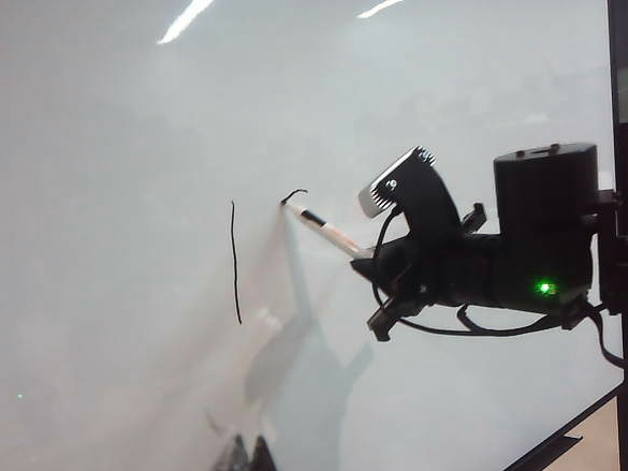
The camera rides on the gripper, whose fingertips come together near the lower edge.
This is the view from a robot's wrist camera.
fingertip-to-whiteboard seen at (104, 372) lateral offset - 7 in to the left
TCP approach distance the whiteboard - 11 in
